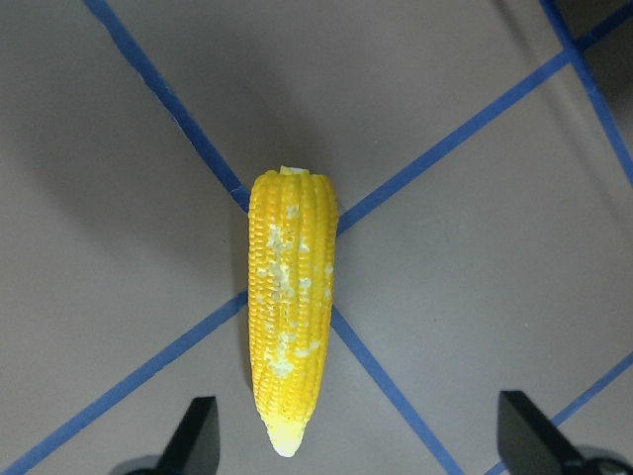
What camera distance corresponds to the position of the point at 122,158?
0.867 feet

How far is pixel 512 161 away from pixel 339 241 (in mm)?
132

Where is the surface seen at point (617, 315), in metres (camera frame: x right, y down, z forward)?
(0.232, 0.059, 0.356)

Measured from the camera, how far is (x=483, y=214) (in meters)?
0.316

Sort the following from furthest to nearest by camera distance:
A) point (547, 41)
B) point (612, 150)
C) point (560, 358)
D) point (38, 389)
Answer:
point (560, 358) > point (612, 150) > point (547, 41) > point (38, 389)

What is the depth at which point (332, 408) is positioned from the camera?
0.319m

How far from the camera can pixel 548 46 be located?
30.5 centimetres

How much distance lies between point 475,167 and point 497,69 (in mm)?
64

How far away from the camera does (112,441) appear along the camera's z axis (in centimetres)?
29.1

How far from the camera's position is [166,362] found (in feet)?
0.948

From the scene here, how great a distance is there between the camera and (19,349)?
271 mm

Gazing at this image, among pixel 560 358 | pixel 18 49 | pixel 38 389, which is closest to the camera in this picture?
pixel 18 49

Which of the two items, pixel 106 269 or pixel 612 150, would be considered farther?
pixel 612 150

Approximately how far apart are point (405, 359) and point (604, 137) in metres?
0.213

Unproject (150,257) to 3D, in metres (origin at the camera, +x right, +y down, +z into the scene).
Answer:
(-0.102, 0.011, 0.277)

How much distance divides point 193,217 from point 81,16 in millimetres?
123

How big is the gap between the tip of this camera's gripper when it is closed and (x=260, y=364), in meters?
0.114

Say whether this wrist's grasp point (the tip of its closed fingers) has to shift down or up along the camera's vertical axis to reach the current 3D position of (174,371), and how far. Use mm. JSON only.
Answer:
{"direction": "down", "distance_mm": 27}

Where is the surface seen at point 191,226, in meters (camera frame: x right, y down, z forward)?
(-0.078, -0.008, 0.279)

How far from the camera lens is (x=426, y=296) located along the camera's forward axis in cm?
31.9

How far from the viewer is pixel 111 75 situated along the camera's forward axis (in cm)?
25.6

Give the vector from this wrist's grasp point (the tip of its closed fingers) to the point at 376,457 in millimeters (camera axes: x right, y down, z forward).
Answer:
(29, 101, 172)

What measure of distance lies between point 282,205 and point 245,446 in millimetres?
176

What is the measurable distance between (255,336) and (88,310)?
10.4 centimetres

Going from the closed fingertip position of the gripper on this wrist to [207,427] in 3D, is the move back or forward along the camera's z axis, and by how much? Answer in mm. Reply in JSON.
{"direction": "back", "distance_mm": 30}

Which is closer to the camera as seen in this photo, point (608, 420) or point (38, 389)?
point (38, 389)

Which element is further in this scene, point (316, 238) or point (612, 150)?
point (612, 150)
